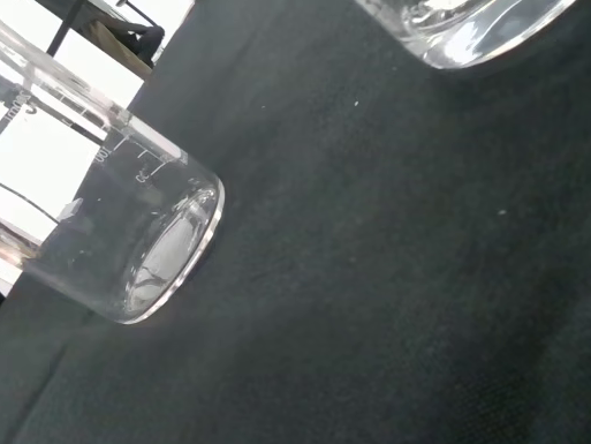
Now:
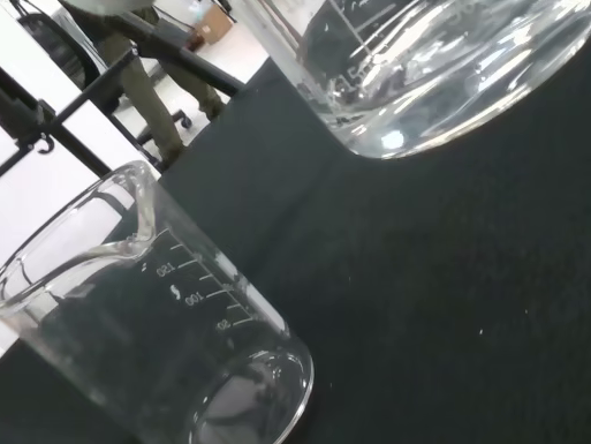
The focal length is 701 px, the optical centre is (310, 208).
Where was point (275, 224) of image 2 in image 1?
[216, 88]
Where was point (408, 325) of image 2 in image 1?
[301, 127]
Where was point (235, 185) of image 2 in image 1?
[191, 69]
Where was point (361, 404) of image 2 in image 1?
[255, 210]
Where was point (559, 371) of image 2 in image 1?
[413, 112]
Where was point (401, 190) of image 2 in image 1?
[314, 12]
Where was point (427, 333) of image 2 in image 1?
[315, 127]
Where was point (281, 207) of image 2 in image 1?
[222, 71]
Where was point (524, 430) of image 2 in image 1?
[377, 176]
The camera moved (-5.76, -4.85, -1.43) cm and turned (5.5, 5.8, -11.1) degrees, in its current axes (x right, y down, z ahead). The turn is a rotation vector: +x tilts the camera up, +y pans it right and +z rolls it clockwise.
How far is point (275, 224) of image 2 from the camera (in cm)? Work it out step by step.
Same point in image 1: (216, 88)
Lens distortion: small
Corrected for the turn = (216, 88) rotated by (-5.5, -5.8, 11.1) degrees = (163, 132)
Disparity in x = 163 - 275 = -112 px
Pixels from centre = 163 - 310 = -147 px
Depth = (focal length * move right - pixels from centre * move ahead) / disparity = (701 * (-5.76) - (-147) * (-1.43)) / (-112) = (-4037.76 - 210.21) / (-112) = -4247.97 / (-112) = 37.9 cm
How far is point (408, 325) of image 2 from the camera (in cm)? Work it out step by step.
Same point in image 1: (301, 127)
Lens distortion: small
Corrected for the turn = (301, 127) rotated by (-5.5, -5.8, 11.1) degrees = (240, 187)
Disparity in x = 240 - 408 = -168 px
Pixels from centre = 240 - 310 = -70 px
Depth = (focal length * move right - pixels from centre * move ahead) / disparity = (701 * (-5.76) - (-70) * (-1.43)) / (-168) = (-4037.76 - 100.1) / (-168) = -4137.86 / (-168) = 24.6 cm
